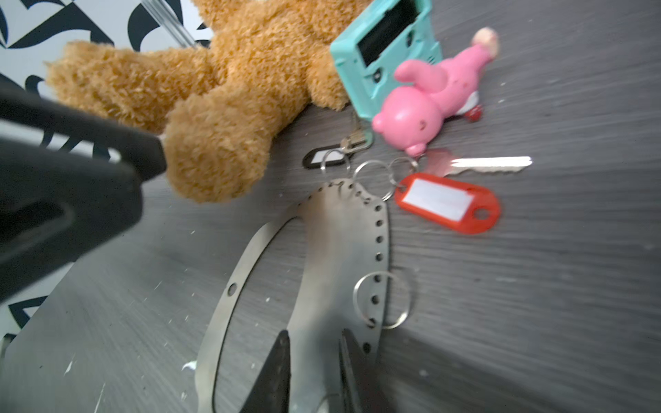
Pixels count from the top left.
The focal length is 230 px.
Q1. To touch the red tag at (460, 205) and then the tan teddy bear, should the gripper travel to the right or left?
1) left
2) right
A1. 1

Q2. If the camera focused exactly on the tan teddy bear, would the red tag at (460, 205) be blurred because it lies behind the focus or in front of the focus?
1) behind the focus
2) in front of the focus
A2. 2

Q3. If I stand where the camera is, which way do I move my hand to go from the tan teddy bear to the teal toy, right or left?
1) right
2) left
A3. 1

Q4. A laser rangefinder at the camera fires one pulse that strikes both the red tag at (460, 205) and the tan teddy bear. Does the reflection off the red tag at (460, 205) come back later?
1) yes
2) no
A4. 2

Q5. Is there more horizontal room between the red tag at (460, 205) and the right edge of the photo than between it and the left edge?
1) no
2) yes
A5. 1

